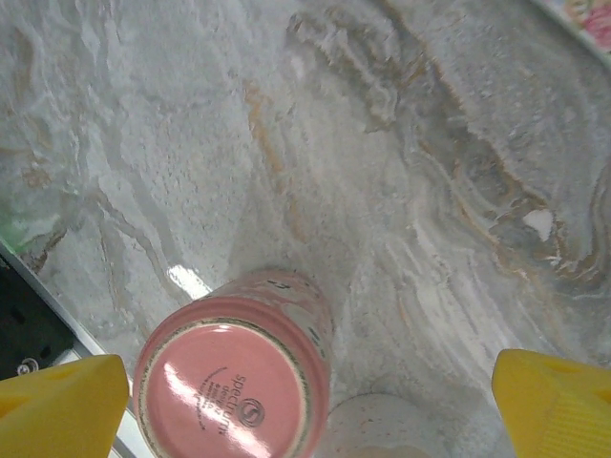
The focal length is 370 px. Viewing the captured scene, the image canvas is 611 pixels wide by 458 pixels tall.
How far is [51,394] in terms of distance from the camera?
0.227 ft

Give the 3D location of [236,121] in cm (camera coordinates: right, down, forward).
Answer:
(-5.1, -7.8, 27.1)

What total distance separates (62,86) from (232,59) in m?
0.13

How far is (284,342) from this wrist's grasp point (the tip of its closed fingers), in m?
0.06

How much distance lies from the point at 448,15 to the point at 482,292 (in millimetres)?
194

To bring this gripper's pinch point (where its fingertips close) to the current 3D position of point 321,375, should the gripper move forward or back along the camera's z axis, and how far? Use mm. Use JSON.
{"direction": "forward", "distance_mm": 61}

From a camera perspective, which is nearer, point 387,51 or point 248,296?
point 248,296

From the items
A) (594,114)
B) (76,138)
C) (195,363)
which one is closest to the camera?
(195,363)

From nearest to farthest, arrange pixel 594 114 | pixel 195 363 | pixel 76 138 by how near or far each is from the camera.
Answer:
pixel 195 363, pixel 594 114, pixel 76 138

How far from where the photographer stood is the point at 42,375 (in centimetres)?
7.9

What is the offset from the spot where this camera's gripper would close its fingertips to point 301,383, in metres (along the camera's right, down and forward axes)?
(-0.003, 0.026, 0.055)

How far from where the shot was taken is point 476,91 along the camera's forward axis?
0.26 m

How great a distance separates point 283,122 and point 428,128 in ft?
0.34

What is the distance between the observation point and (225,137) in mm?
271

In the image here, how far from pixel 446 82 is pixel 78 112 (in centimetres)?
27.2

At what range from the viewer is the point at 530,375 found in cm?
7.9

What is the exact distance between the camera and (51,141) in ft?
0.93

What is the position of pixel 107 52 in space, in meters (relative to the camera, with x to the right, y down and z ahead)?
(-0.151, -0.134, 0.279)

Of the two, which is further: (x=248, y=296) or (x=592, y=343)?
(x=592, y=343)

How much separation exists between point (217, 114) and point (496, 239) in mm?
217

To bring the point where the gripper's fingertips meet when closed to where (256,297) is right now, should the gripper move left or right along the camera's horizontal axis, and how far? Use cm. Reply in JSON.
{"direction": "left", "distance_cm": 2.3}

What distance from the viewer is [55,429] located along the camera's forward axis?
69mm

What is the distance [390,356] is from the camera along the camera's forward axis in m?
0.26

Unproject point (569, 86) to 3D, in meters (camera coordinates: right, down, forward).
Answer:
(0.179, -0.098, 0.251)

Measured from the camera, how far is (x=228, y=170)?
27.1 cm

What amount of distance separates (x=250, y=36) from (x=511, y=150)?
0.20m

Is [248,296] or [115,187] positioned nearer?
[248,296]
